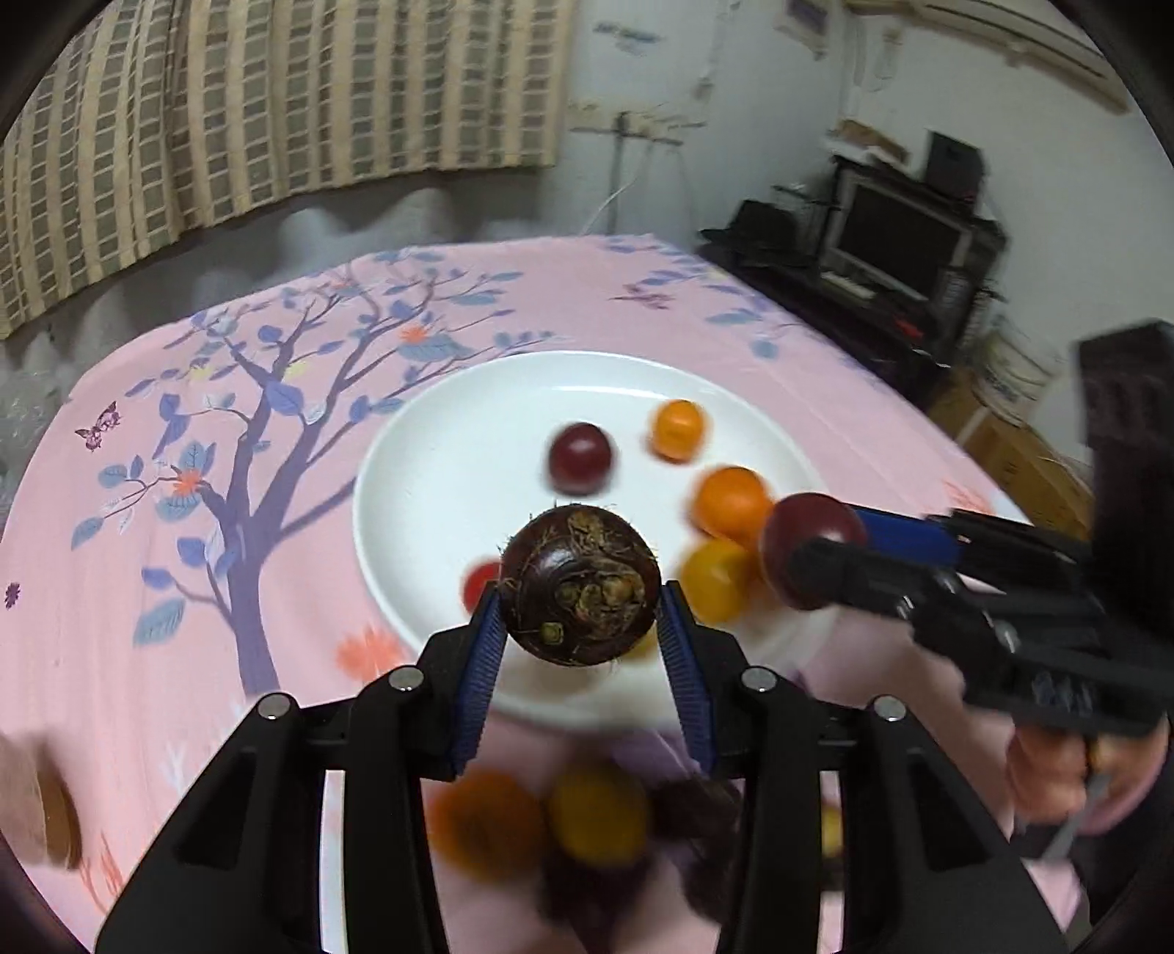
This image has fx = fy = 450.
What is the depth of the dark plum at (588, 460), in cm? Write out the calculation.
Real span ≈ 3.6 cm
Endpoints: (547, 460), (614, 460)
Span in pixels = 614 - 547 = 67 px
Depth = focal length × real span / span in pixels = 450 × 3.6 / 67 = 24.2 cm
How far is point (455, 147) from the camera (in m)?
0.640
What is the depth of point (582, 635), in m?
0.107
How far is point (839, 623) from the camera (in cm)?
21.1
